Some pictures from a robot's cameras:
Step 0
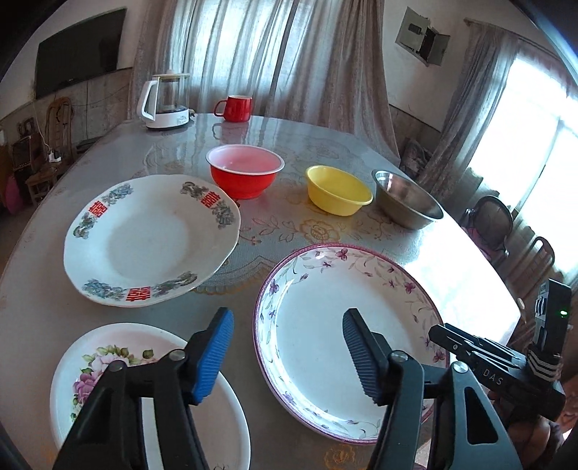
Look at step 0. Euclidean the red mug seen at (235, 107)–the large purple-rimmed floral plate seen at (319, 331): 687 mm
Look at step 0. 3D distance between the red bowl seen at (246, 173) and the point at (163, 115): 431 mm
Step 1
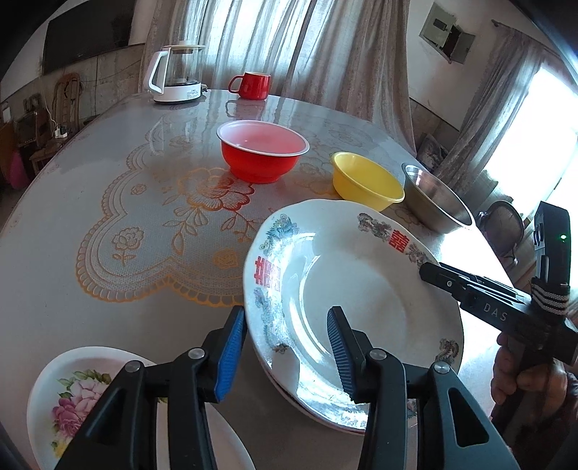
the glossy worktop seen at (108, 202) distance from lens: 184 mm
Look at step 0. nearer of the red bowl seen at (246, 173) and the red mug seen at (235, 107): the red bowl
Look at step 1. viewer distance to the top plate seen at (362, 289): 192 mm
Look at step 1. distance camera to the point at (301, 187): 285 mm
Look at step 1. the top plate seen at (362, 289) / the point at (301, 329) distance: 73 mm
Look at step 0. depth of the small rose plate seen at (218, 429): 110 mm
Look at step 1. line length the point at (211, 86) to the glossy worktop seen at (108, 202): 1683 mm
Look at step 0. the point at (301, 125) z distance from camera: 757 mm
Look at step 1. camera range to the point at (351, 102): 1421 mm
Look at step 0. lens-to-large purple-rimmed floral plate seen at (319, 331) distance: 190 mm
